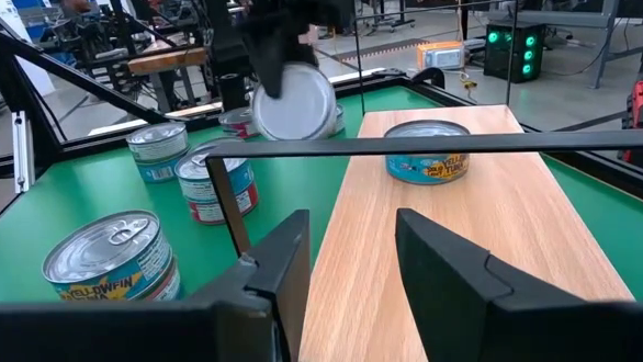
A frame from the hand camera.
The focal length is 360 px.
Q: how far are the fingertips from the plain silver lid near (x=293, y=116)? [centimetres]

It's 25.2 cm.

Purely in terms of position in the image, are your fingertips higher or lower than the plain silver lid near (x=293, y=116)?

In the image, the fingertips appear lower than the plain silver lid near (x=293, y=116).

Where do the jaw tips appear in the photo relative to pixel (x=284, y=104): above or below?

In the photo, the jaw tips are below pixel (x=284, y=104).

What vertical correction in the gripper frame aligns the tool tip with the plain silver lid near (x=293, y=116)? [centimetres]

It's 2.5 cm down in the gripper's frame.

